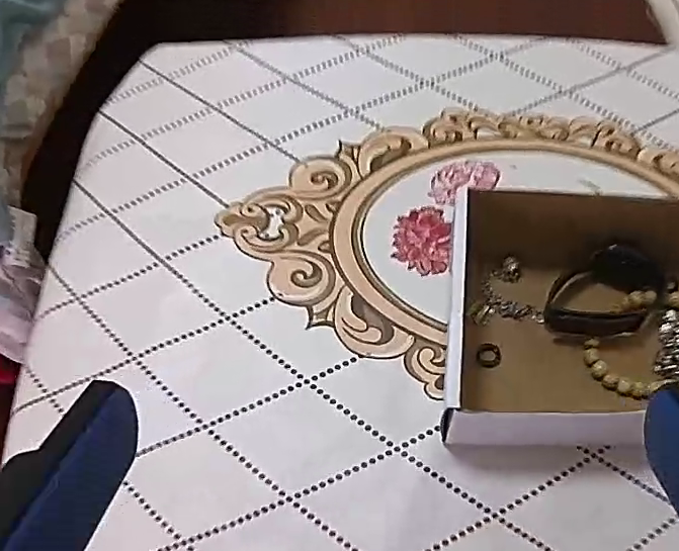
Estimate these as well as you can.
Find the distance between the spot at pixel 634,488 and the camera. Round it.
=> 12in
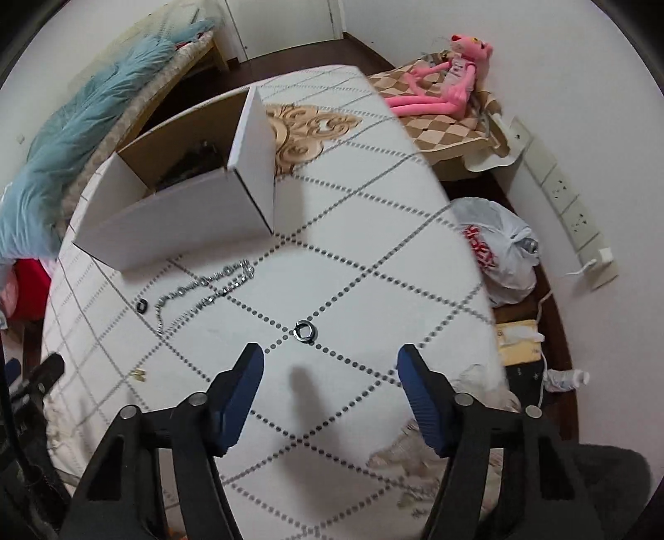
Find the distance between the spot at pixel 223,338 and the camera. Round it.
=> 6in
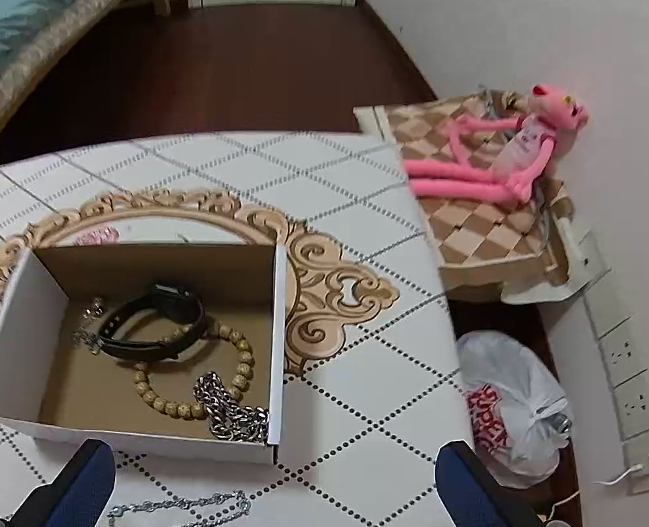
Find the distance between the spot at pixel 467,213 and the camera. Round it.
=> 28in
